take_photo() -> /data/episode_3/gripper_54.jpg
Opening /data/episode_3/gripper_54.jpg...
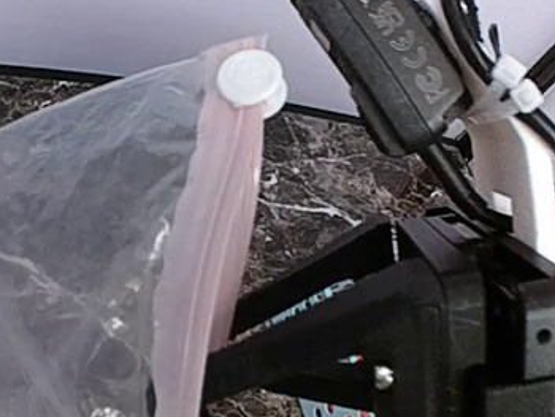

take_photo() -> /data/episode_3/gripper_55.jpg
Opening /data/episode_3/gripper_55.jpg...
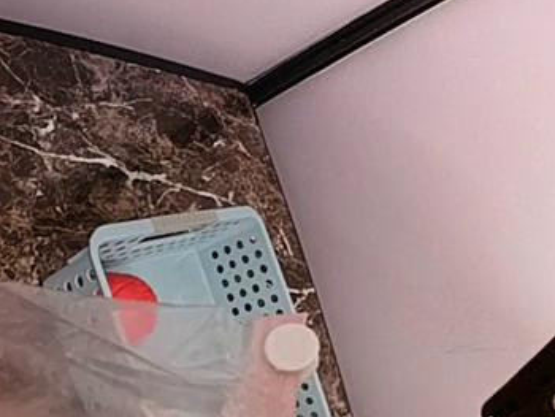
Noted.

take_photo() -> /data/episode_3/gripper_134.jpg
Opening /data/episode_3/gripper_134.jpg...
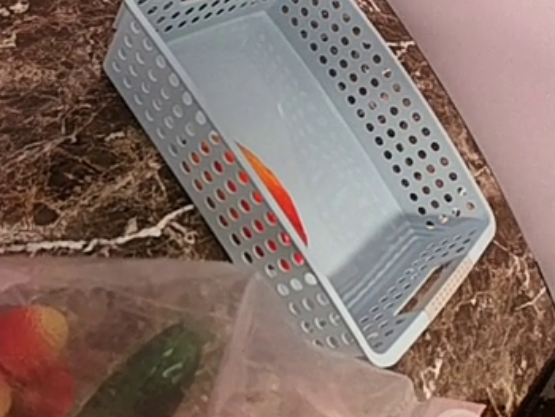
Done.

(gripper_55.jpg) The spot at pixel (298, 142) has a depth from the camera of 32.5 inches.
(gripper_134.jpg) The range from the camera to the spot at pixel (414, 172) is 18.9 inches.
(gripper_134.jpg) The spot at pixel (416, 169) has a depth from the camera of 18.8 inches.
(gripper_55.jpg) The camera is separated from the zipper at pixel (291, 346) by 6.2 inches.
